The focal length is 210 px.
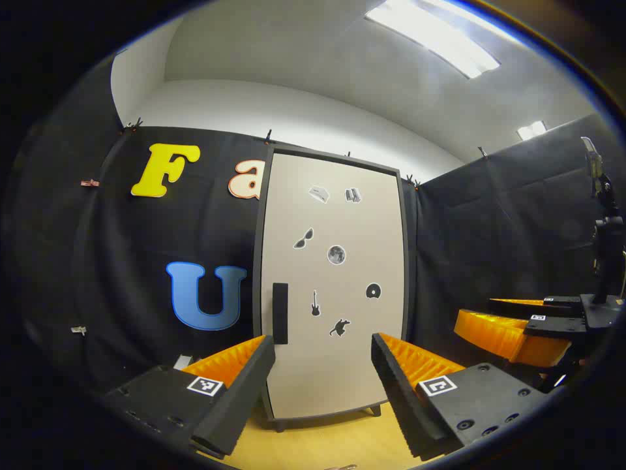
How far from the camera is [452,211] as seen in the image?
1.031 meters

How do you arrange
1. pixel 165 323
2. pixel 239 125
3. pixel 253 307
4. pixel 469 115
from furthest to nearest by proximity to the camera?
pixel 469 115
pixel 239 125
pixel 165 323
pixel 253 307

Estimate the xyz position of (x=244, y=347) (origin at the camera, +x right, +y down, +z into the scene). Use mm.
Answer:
(-49, 90, 123)

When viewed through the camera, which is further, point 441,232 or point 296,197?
point 441,232

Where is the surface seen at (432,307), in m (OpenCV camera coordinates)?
(0.671, 0.466, 0.980)

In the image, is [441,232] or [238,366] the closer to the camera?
[238,366]

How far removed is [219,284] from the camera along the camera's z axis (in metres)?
0.761

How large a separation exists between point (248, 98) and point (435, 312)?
1.993 metres

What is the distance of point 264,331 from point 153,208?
75.7 cm

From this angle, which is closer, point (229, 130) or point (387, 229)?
point (387, 229)

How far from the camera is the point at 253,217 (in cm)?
90.0

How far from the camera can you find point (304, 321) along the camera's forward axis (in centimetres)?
40.5

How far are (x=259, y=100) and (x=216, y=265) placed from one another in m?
1.302

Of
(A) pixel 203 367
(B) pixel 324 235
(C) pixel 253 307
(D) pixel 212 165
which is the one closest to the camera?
(A) pixel 203 367

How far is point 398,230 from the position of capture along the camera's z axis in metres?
0.506

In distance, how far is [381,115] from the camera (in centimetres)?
185.8

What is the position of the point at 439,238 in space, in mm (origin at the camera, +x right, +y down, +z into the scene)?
(749, 23, 1080)

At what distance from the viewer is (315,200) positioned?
48.0 centimetres

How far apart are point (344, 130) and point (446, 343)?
5.943ft

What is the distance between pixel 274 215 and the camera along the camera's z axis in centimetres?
45.0

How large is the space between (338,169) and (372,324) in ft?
1.462

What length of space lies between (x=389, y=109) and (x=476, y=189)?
149.1 cm

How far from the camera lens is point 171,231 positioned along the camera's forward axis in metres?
0.723
